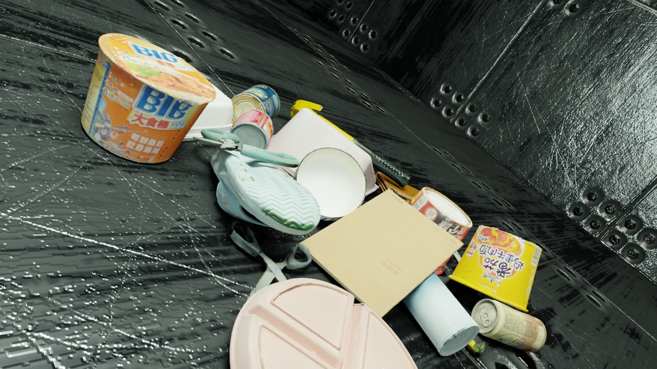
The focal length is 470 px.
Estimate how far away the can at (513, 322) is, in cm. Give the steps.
Edges: (472, 311), (546, 339)
Physical span ≈ 12.8 cm
Apparent span = √((546 − 472)² + (339 − 311)²) = 79 px
Distance = focal length × physical span / apparent span = 470 × 12.8 / 79 = 76.2 cm
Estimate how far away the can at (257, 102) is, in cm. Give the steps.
Edges: (232, 104), (280, 104)
Physical span ≈ 9.1 cm
Apparent span = 280 − 232 = 48 px
Distance = focal length × physical span / apparent span = 470 × 9.1 / 48 = 89.1 cm
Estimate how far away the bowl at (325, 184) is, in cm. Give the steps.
Edges: (312, 150), (352, 211)
Physical span ≈ 11.7 cm
Apparent span = √((352 − 312)² + (211 − 150)²) = 73 px
Distance = focal length × physical span / apparent span = 470 × 11.7 / 73 = 75.3 cm
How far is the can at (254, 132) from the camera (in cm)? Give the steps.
Edges: (230, 130), (273, 130)
Physical span ≈ 7.3 cm
Apparent span = 273 − 230 = 43 px
Distance = focal length × physical span / apparent span = 470 × 7.3 / 43 = 79.8 cm
